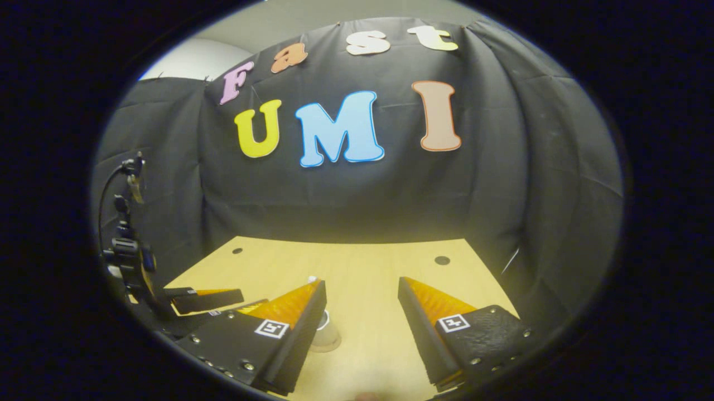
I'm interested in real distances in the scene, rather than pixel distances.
What is the Euclidean distance between the point at x=352, y=314 and the point at x=270, y=125? Roughly is fine. Spell it out. Answer: eight hundred ninety-seven millimetres
Guess how far the point at x=299, y=76 is from the lens. Roughly is fine. Spell it out. Answer: five hundred eighty-two millimetres
Along the viewing direction, how far away is the point at x=334, y=207? Roughly is fine. Spell it out. Answer: seven hundred twenty-three millimetres
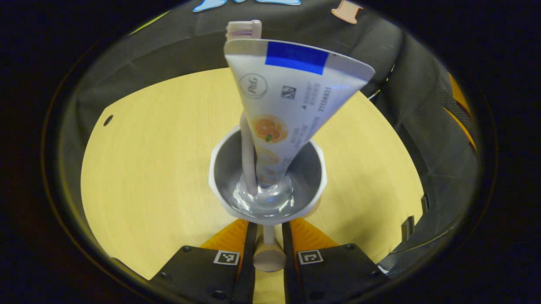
What is the Euclidean distance between the point at x=174, y=194 and the light wooden table at x=155, y=171? Roughly is fine. Spell it out. Answer: seventy-two millimetres
Guess how far the point at x=174, y=194 is from the lens. Roughly is fine. Spell it out. Answer: one hundred ninety millimetres
Along the viewing direction, how far away is the light wooden table at x=155, y=171? Roughly is fine. Spell it out. Answer: two hundred one millimetres
